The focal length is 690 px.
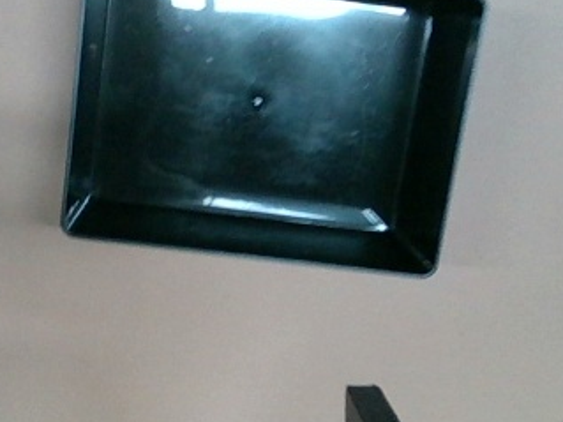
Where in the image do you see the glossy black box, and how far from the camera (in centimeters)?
[256, 103], 65.0 centimeters

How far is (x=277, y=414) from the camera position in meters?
0.739

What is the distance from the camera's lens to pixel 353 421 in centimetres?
14.9

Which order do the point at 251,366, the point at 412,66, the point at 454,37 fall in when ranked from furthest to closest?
the point at 251,366, the point at 412,66, the point at 454,37

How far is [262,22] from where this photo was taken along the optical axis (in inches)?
24.80

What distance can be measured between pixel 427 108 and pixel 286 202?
0.159 m

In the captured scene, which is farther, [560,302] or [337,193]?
[560,302]

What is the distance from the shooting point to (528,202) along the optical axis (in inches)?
27.94

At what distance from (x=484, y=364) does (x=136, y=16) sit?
49.7cm

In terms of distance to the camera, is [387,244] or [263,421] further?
[263,421]

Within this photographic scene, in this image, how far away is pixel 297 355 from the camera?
72.4 cm

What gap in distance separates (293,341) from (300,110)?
0.779 feet

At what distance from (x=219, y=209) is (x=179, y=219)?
0.144 feet

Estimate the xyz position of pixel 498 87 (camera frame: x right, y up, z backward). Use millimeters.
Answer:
(205, 119, -676)

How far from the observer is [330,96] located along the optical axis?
0.657m

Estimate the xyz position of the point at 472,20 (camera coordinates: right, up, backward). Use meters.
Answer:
(0.159, 0.161, -0.586)

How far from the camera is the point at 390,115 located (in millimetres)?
668

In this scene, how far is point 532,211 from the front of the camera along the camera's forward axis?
0.713 m
